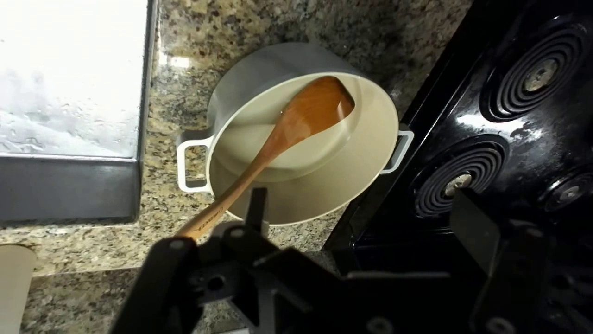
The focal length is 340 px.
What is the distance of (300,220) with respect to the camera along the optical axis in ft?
1.573

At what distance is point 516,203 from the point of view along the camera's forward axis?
2.665 feet

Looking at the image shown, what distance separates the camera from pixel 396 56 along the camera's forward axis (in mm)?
481

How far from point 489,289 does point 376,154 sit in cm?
40.1

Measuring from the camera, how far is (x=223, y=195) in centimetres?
40.1

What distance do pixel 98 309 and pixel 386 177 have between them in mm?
529

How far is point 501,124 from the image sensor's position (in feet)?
1.902

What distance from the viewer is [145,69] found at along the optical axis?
44.4cm

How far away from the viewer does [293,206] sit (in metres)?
0.497

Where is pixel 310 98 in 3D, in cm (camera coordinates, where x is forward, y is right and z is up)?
(44.9, 1.5, 9.1)

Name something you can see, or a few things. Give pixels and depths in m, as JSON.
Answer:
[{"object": "wooden spatula", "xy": [280, 139], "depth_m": 0.444}, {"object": "sink", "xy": [69, 190], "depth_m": 0.557}, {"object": "stove", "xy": [533, 153], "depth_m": 0.678}, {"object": "white pot", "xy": [366, 153], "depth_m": 0.490}]

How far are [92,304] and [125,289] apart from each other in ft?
0.169

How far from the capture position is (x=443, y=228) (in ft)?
2.522

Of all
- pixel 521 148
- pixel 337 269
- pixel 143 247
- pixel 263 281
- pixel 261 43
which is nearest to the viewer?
pixel 263 281

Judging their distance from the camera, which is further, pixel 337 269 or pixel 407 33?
pixel 337 269

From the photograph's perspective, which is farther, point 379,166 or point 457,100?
point 457,100

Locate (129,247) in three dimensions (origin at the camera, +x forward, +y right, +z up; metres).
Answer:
(0.572, -0.284, -0.134)

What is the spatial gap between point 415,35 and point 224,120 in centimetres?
29.9
